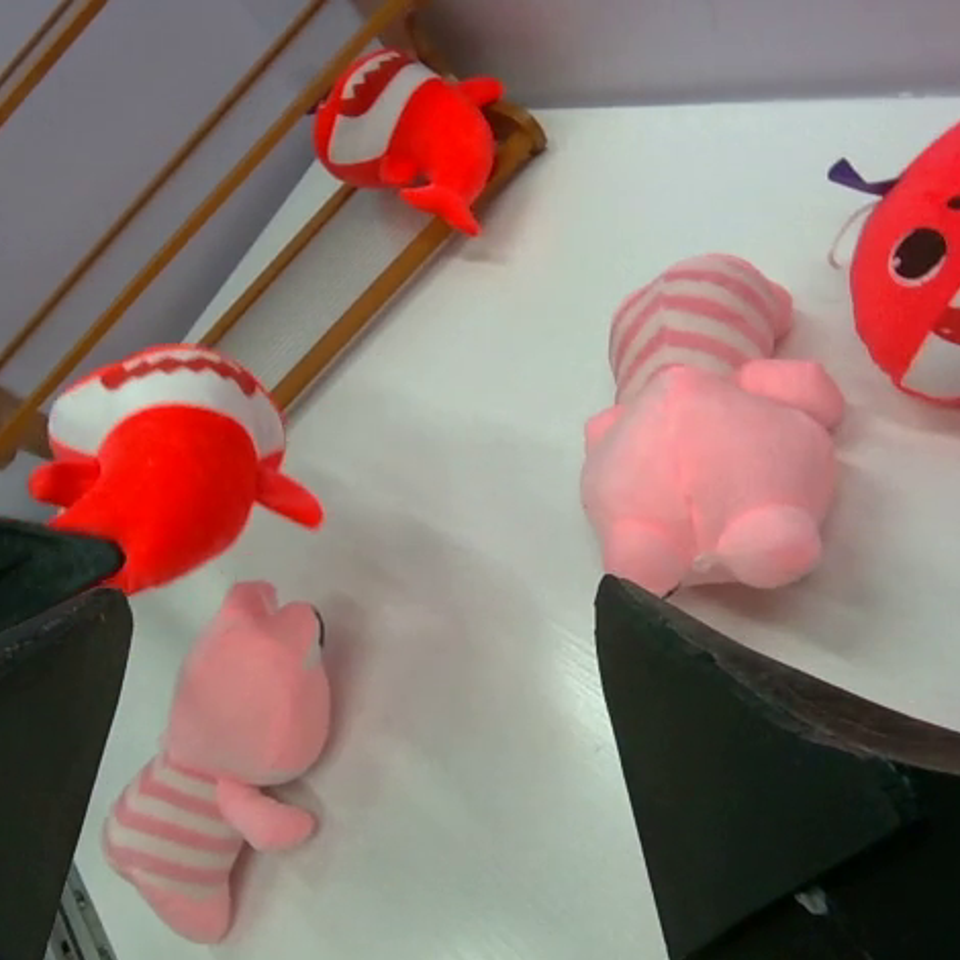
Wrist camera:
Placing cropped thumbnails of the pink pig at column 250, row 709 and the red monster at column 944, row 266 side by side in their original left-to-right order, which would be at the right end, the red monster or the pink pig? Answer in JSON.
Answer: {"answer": "the red monster"}
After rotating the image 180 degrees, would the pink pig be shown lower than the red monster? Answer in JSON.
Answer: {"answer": "no"}
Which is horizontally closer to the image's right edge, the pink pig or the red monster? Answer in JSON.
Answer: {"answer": "the red monster"}
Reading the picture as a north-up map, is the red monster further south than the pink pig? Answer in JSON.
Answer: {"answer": "no"}
